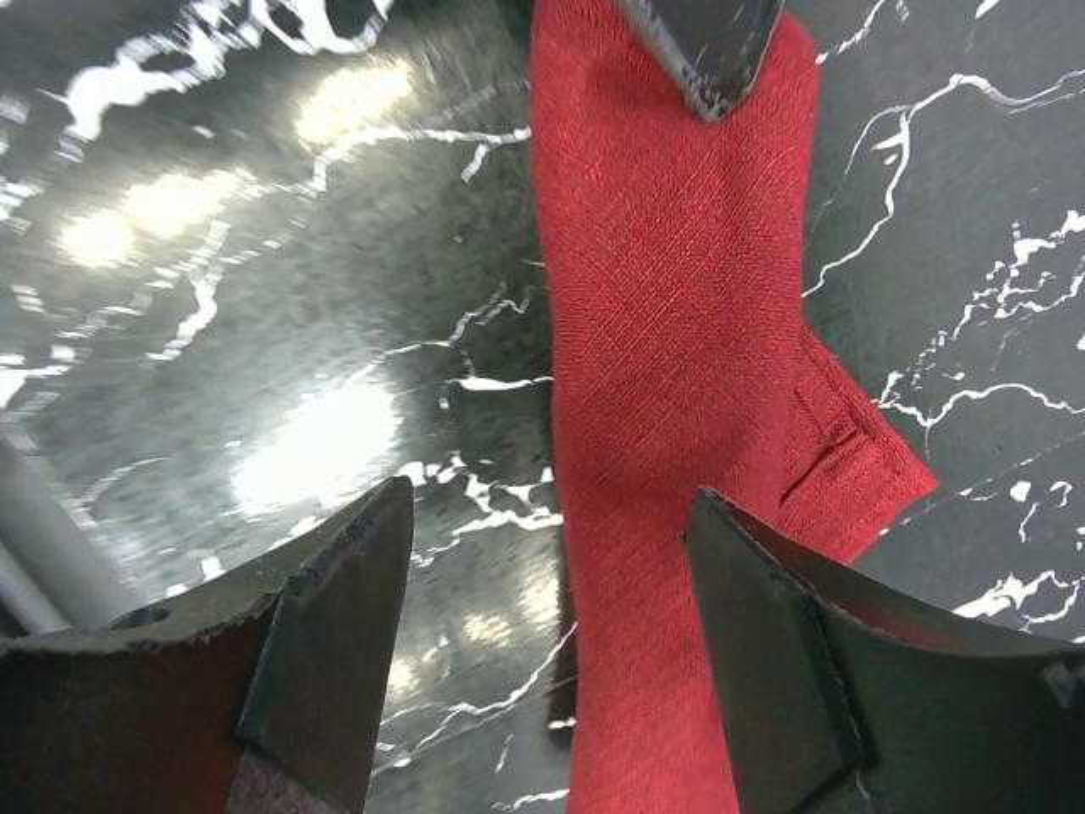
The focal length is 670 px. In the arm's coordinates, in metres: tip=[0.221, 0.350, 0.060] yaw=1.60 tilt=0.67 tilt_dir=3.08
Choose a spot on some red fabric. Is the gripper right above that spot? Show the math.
Red fabric: pixel (695, 380)
Where the gripper would land: (531, 448)
Offset right in the image ≈ 0.041 m
Offset up in the image ≈ 0.023 m
Image right, in the arm's axes = (cos(yaw), sin(yaw)) = (cos(1.60), sin(1.60)) = (-0.029, 1.000)
Image up, in the arm's axes = (-sin(yaw), cos(yaw)) = (-1.000, -0.029)
Move = offset right × image right + offset up × image up = 0.041 × (-0.029, 1.000) + 0.023 × (-1.000, -0.029) = (-0.024, 0.040) m
Target = tip + move = (0.221, 0.350) + (-0.024, 0.040) = (0.197, 0.390) m
Length of the move = √((-0.024)² + 0.040²) = 0.047 m
Lined up (within 0.02 m)? 0.047 ≥ 0.02, so no
